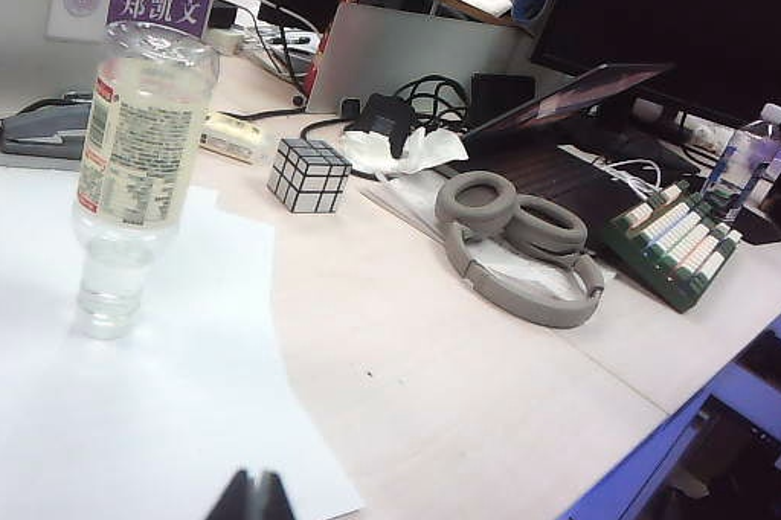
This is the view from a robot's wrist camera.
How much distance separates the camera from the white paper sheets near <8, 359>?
Around 0.415m
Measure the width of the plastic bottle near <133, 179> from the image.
Around 0.060m
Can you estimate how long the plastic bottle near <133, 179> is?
Around 0.203m
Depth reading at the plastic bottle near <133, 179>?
Around 0.389m
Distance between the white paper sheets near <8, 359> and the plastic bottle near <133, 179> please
Around 0.136m
